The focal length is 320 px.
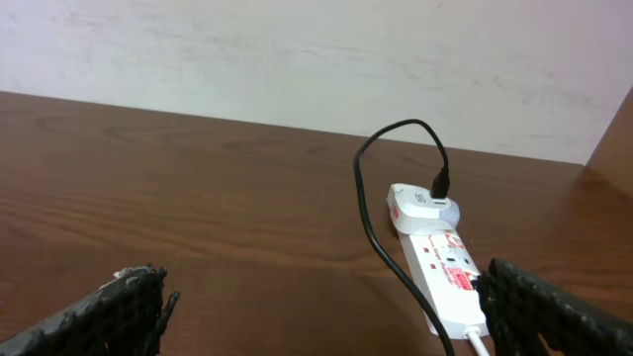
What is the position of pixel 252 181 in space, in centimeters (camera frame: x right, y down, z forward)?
(-8.3, 0.7, 43.7)

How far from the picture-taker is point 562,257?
0.391 meters

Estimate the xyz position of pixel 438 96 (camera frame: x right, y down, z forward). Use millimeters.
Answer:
(227, -145, 580)

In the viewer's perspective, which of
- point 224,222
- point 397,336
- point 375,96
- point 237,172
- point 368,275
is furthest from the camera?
point 375,96

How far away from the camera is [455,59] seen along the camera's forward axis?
54.7 centimetres

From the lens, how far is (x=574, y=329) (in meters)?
0.062

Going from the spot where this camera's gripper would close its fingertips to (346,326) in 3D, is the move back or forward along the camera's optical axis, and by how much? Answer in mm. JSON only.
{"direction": "forward", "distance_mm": 173}

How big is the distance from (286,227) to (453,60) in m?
0.416

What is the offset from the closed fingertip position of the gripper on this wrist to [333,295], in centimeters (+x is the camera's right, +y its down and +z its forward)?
(1.9, 7.4, 20.0)

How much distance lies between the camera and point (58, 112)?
54.1 centimetres

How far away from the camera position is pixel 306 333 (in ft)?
0.847

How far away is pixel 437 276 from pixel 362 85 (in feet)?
1.231

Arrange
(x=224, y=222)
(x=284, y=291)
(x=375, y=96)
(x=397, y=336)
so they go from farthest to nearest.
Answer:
(x=375, y=96)
(x=224, y=222)
(x=284, y=291)
(x=397, y=336)

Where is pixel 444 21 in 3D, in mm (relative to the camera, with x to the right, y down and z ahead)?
(213, -252, 517)

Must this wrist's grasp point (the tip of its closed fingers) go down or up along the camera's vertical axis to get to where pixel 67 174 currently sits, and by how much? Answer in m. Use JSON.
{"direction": "up", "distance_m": 0.037}

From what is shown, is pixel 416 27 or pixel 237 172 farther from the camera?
pixel 416 27

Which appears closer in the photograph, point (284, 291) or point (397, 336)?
point (397, 336)

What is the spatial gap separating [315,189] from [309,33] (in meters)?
0.270

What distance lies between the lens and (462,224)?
42.2 cm

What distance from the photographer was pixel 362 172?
50.6cm

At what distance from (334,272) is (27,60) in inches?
25.20

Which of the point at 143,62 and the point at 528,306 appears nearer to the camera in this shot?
the point at 528,306

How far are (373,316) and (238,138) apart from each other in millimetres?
366

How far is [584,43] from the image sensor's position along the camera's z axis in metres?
0.529

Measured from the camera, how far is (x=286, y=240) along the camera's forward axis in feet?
1.143

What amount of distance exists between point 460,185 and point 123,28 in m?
0.608

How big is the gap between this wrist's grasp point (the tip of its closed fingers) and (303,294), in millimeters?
209
